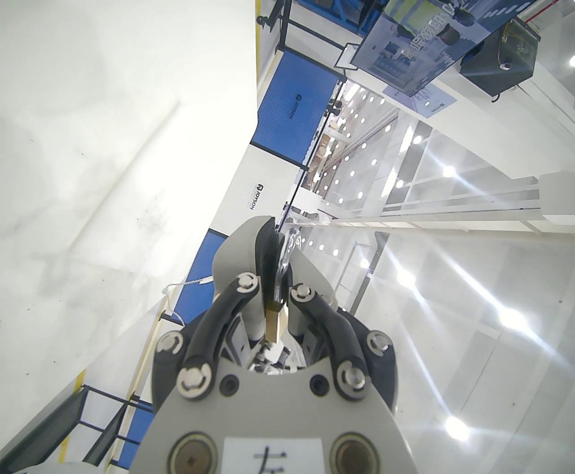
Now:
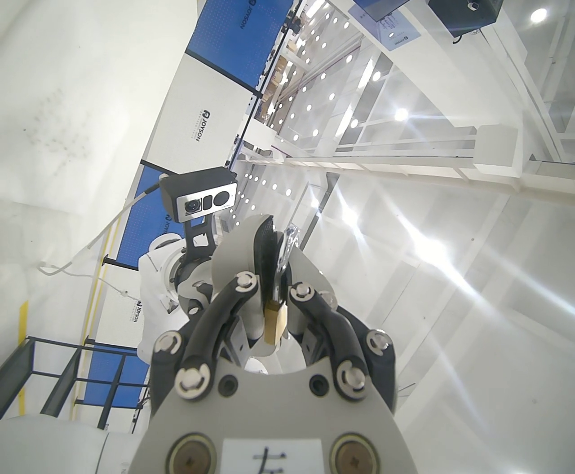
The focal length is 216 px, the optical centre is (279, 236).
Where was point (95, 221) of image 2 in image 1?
[167, 283]
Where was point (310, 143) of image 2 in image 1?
[356, 205]
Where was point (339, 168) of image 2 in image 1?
[388, 227]
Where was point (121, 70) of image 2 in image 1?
[203, 169]
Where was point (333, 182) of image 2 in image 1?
[383, 242]
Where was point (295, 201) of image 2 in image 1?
[343, 261]
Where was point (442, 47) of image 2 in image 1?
[481, 107]
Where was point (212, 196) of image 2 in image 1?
hidden
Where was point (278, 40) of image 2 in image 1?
[321, 122]
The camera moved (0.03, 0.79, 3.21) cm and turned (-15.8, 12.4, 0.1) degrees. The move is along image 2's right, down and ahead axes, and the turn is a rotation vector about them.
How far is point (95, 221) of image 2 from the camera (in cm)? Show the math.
Same point in image 1: (167, 283)
Lens distortion: too large to triangulate
Estimated depth: about 45.0 cm
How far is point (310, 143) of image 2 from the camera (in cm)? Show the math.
Same point in image 1: (356, 205)
Lens distortion: small
Corrected for the turn = (356, 205) rotated by (15.8, -12.4, -0.1) degrees = (310, 143)
Shift in x = 310 - 310 = 0 px, too small to triangulate
Estimated depth: about 593.6 cm
